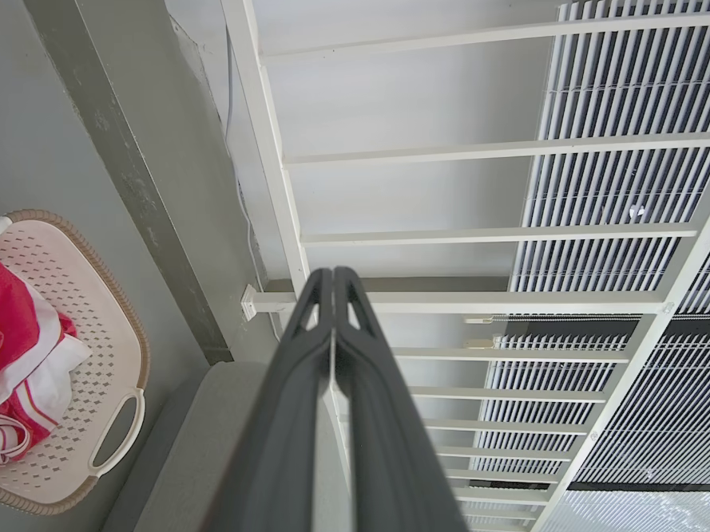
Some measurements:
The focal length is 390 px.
Query: I'd like to know how much farther the spot at x=485, y=220 is than the basket located at x=86, y=302 from where the camera is. Roughly is fine.
Result: My estimate is 25 inches.
Query: Depth of the spot at x=529, y=336 from the viewer? Roughly is fine.
Result: The depth is 44 inches.
Query: Give the depth of the spot at x=353, y=18 relative to the camera. Roughly is fine.
Result: Roughly 30 inches from the viewpoint.
Query: Given the spot at x=181, y=504 and the spot at x=626, y=187, return the one closer to the camera.
Result: The spot at x=181, y=504 is in front.
Query: I need to know: is the spot at x=108, y=9 nearer the camera than the spot at x=668, y=239 is? (yes/no)
Result: Yes
Query: What is the Euclidean distance between the basket located at x=86, y=302 and the spot at x=181, y=504? Roughly is fine.
Result: Best guess: 13 inches.
